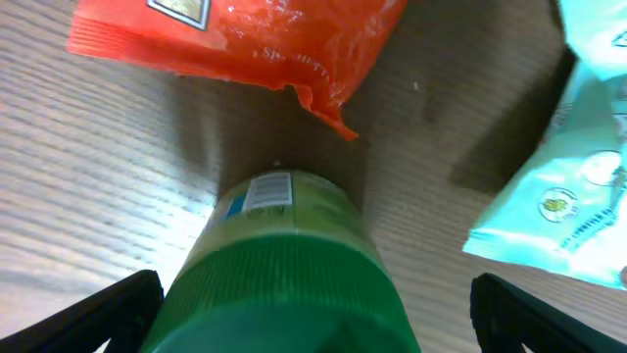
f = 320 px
<question>Which would the camera see as farther away: the spot at pixel (310, 211) or the spot at pixel (535, 264)?</question>
<answer>The spot at pixel (535, 264)</answer>
<question>From the spot at pixel (310, 211), how far is the spot at pixel (77, 59)?</question>
<answer>0.107 metres</answer>
<question>Judging from the image, how far is the spot at pixel (535, 264) from the spot at pixel (68, 25)?</question>
<answer>0.201 metres</answer>
<question>What distance separates the spot at pixel (569, 36) from the camera?</question>
<answer>0.118 metres</answer>
<question>From where this photo was taken, how far away is the spot at pixel (119, 294)?</question>
<answer>0.077 metres</answer>
<question>Is the spot at pixel (127, 253) nearer to the point the photo was taken from than the spot at pixel (68, 25)? Answer yes or no.</question>
<answer>No</answer>
